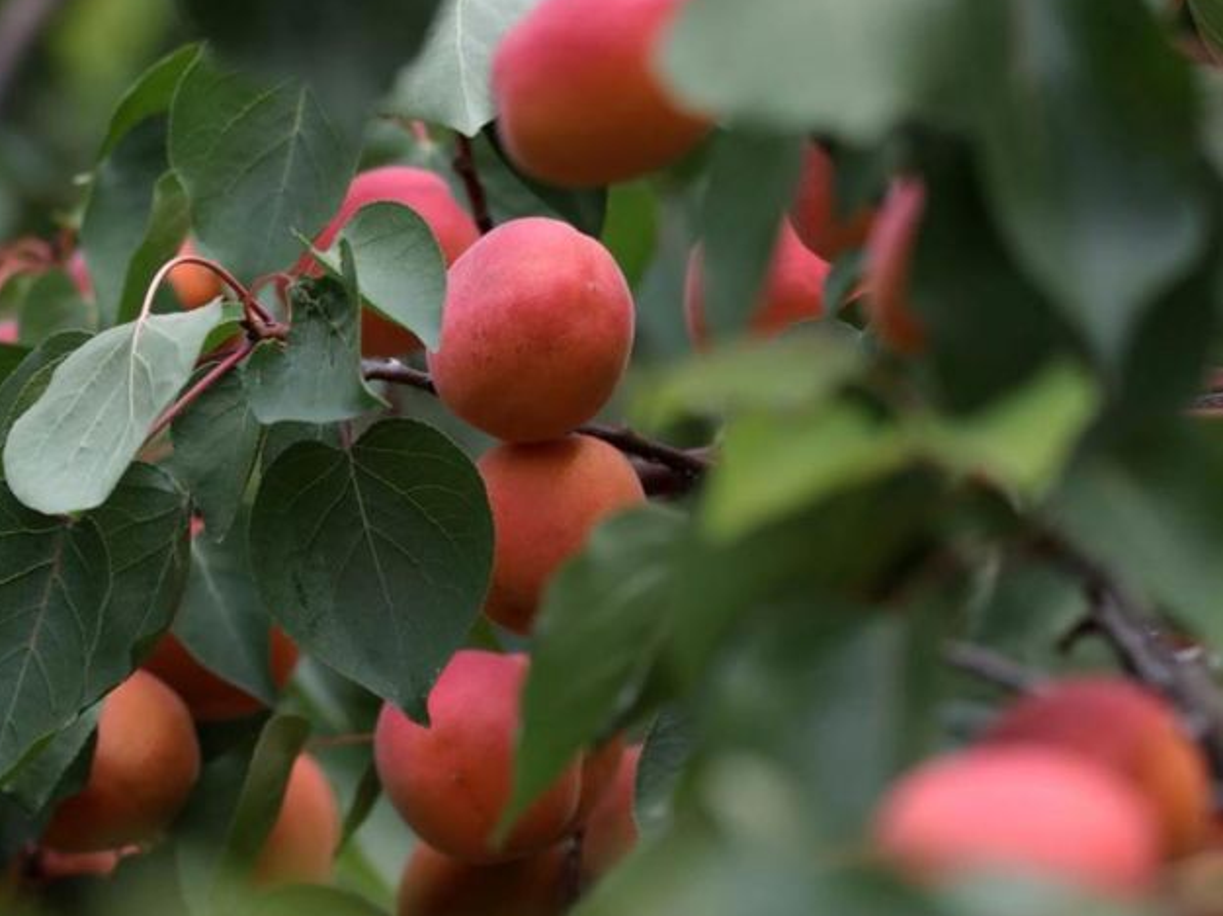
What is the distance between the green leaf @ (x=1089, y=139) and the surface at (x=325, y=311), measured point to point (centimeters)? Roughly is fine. I'd say 27 centimeters.
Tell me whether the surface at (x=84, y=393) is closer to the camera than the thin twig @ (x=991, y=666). no
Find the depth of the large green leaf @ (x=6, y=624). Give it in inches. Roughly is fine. Approximately 37 inches.
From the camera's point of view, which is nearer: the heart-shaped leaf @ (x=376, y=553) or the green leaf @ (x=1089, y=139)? The closer one is the green leaf.
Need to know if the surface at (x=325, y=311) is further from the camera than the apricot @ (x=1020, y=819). yes
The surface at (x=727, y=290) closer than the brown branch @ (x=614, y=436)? yes
